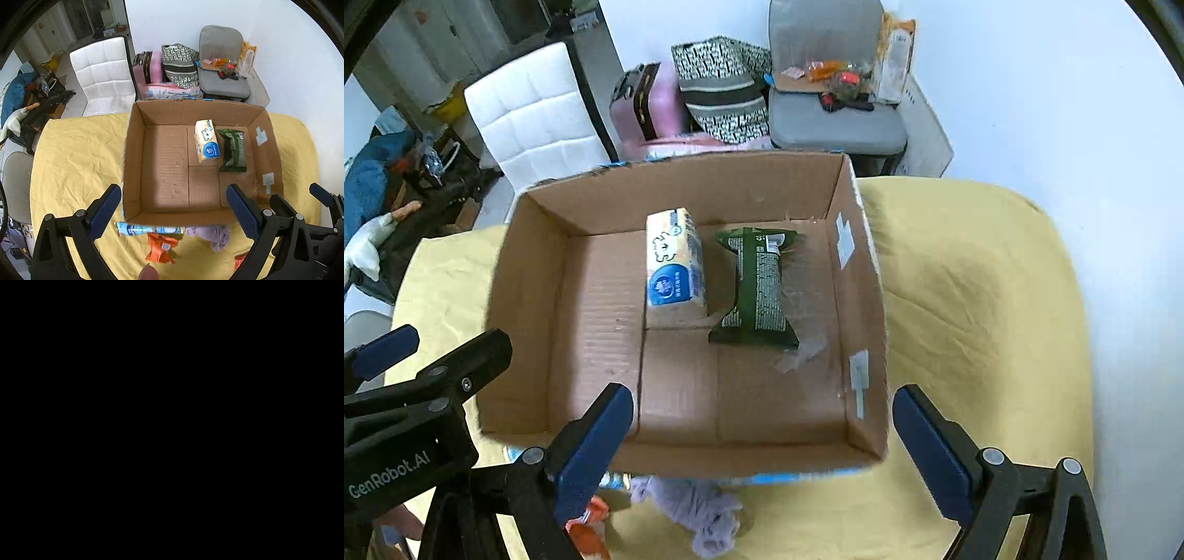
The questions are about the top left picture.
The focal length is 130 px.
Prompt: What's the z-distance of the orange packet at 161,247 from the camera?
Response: approximately 0.230 m

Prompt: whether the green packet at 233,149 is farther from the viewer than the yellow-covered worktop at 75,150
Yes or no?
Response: no

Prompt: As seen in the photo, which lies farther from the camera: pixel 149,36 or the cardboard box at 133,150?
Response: pixel 149,36

